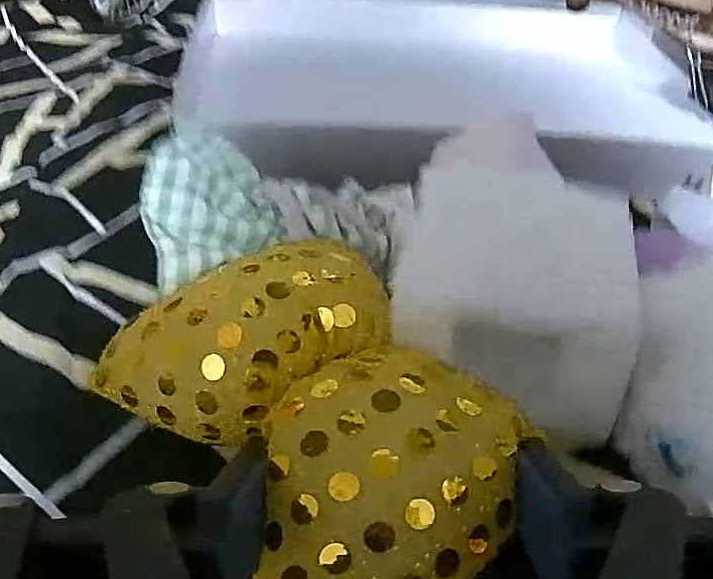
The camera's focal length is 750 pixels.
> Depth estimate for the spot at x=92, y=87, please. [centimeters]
39.7 centimeters
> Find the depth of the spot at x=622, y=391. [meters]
0.183 meters
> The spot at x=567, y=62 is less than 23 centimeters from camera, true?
no
